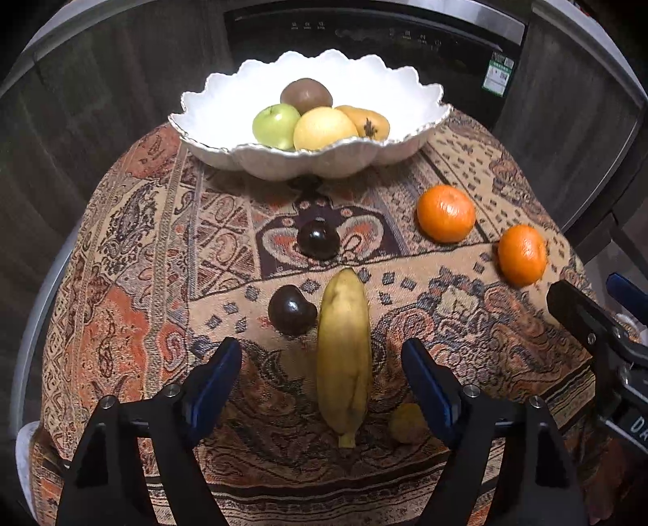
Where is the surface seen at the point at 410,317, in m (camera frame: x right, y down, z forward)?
(0.058, 0.028, 0.152)

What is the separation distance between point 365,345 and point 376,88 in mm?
319

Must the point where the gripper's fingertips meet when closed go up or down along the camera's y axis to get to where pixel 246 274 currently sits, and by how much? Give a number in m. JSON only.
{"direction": "up", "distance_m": 0.035}

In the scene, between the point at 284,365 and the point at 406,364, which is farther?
the point at 284,365

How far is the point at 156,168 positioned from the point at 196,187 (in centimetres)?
9.2

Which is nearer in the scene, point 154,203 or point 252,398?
point 252,398

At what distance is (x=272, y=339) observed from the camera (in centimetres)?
14.8

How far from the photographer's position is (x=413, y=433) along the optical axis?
102mm

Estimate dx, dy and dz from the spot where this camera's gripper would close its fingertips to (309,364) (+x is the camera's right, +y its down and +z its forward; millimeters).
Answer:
(-6, 18, 9)

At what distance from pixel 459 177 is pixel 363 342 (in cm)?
20.6

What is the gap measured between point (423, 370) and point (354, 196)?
0.157 m

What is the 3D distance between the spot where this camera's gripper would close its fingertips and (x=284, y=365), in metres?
0.030

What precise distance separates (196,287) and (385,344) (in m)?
0.135

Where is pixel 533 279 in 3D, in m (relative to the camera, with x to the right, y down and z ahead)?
(0.159, 0.003, 0.136)

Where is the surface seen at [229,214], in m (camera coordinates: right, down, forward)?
(-0.076, -0.051, 0.196)

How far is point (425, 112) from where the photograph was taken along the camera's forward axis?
0.664 ft

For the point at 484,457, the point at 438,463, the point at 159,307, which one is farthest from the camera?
the point at 159,307

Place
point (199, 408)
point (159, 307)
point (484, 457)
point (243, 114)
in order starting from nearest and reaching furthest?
point (484, 457) → point (199, 408) → point (159, 307) → point (243, 114)

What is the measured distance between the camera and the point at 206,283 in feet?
0.545

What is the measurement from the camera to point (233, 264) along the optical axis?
0.566ft

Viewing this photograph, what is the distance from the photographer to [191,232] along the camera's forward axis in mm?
188

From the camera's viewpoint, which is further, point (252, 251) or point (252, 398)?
point (252, 251)

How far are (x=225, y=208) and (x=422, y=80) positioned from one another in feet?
1.427

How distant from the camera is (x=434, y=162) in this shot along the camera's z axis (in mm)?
226

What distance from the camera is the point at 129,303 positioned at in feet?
0.514

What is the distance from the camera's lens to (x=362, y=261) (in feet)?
0.569

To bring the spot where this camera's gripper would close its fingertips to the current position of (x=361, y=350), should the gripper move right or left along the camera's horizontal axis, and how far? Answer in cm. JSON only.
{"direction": "right", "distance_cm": 2.1}
